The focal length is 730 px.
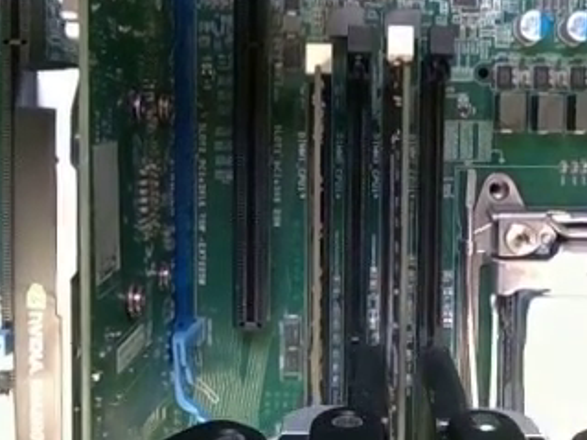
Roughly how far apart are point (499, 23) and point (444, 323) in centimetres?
8.4

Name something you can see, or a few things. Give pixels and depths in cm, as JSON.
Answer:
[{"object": "ram", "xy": [400, 249], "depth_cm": 19.7}, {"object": "graphics card", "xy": [35, 304], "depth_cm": 13.5}]

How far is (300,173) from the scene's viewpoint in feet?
0.652

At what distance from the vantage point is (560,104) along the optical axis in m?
0.189

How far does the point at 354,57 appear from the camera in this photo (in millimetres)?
179

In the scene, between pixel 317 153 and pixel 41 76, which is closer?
pixel 41 76

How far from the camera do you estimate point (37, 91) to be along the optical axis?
0.133m

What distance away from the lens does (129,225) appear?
0.511 feet

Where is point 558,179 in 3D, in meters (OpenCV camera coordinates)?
(0.073, -0.011, 0.195)

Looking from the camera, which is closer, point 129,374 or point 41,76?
point 41,76

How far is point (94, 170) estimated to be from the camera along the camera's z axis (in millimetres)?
134

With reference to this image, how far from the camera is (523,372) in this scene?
19.7 cm

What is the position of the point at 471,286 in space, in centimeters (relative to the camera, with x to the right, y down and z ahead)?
(4.9, 1.8, 19.8)

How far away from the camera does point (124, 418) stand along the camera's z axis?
158 mm

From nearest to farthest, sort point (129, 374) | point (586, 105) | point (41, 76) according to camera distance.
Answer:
point (41, 76), point (129, 374), point (586, 105)

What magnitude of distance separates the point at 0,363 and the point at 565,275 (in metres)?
0.157

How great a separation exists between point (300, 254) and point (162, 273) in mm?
40

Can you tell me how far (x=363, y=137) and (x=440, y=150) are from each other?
0.84 inches
